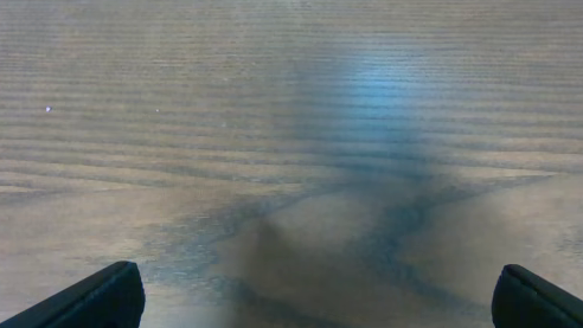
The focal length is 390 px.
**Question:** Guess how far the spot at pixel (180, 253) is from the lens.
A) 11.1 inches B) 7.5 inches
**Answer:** B

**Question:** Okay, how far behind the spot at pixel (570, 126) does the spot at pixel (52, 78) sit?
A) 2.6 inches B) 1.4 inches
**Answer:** B

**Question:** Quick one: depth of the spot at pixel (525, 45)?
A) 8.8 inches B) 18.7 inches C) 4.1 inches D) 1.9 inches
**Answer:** A

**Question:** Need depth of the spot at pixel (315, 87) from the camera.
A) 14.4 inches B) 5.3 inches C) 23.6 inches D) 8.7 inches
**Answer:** D

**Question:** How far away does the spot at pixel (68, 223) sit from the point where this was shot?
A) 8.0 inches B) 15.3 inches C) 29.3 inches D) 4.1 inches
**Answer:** A

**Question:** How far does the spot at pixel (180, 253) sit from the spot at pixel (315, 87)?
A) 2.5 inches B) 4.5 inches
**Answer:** B

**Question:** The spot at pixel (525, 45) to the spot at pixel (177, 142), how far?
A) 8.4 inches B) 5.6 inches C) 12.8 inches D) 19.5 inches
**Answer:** A

